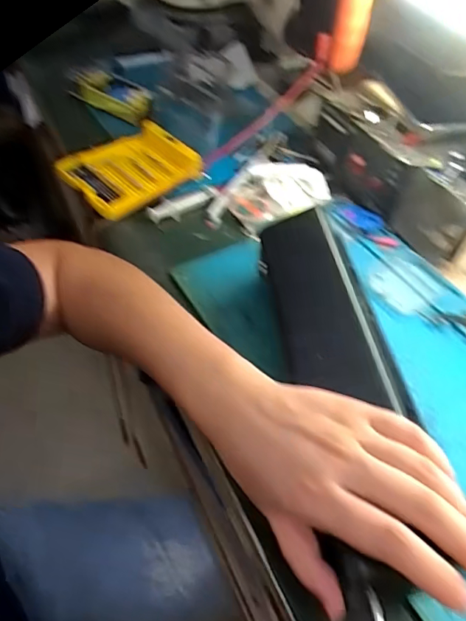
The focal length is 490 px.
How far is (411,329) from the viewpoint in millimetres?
461

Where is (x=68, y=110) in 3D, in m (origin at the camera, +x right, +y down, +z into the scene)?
(-0.233, -0.285, 0.698)

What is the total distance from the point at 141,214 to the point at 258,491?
1.132ft

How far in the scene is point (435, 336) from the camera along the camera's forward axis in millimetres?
457

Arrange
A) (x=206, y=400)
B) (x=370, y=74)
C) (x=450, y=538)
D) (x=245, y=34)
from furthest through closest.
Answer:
(x=245, y=34)
(x=370, y=74)
(x=206, y=400)
(x=450, y=538)

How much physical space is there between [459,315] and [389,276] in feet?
0.257

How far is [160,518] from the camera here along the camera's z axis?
55.1 centimetres

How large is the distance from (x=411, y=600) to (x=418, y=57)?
566mm

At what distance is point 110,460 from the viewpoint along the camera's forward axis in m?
1.134

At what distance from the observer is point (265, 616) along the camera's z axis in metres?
0.435

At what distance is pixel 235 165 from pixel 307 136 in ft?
0.411

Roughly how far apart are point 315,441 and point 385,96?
0.457m

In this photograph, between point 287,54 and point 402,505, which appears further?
point 287,54

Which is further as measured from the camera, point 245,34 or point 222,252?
point 245,34

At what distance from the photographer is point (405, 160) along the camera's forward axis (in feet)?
1.642

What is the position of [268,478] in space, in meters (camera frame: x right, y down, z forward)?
(0.020, 0.093, 0.273)

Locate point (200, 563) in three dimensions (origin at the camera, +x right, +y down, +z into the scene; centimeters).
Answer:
(-3.5, 27.2, 52.9)

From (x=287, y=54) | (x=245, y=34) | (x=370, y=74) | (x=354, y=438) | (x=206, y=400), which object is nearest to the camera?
(x=354, y=438)

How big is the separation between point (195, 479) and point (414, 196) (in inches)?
14.76

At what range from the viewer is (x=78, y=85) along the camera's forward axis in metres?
0.676

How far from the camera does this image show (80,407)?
1185 millimetres

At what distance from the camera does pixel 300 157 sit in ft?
2.075

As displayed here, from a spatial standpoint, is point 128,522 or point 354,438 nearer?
point 354,438
